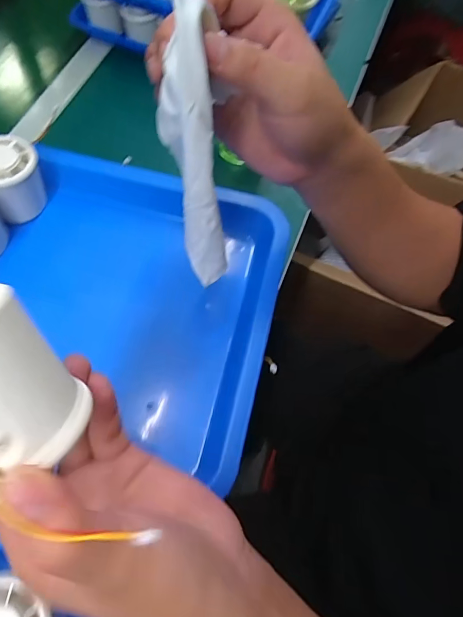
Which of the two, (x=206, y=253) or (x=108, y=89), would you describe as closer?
(x=206, y=253)

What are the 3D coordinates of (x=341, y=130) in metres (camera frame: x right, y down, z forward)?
(0.062, -0.106, 0.251)

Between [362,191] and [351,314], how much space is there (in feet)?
1.794

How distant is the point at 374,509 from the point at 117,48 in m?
0.648

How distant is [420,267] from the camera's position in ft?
1.187

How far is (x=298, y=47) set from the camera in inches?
9.02

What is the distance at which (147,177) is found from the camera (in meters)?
0.366

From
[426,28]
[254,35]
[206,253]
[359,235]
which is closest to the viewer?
[254,35]

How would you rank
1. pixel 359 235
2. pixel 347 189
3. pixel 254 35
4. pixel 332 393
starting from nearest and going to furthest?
pixel 254 35, pixel 347 189, pixel 359 235, pixel 332 393

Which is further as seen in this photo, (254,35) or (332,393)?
(332,393)

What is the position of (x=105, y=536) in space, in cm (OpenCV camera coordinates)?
(-3.8, 6.6, 11.7)

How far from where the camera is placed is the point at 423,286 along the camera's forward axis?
376mm

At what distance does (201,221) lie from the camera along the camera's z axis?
0.803 feet

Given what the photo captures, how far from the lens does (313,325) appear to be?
82.7cm

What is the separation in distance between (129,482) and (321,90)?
0.229 meters

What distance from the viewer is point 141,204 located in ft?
1.253

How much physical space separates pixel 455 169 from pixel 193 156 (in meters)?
0.956

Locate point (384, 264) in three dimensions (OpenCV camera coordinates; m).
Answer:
(0.121, -0.037, 0.358)

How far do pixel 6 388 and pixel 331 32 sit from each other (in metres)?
0.735

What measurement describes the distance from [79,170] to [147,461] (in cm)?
27.5

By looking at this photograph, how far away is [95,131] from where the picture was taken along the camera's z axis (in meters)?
0.535

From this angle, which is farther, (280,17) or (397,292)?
(397,292)

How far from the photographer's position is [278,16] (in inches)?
8.89
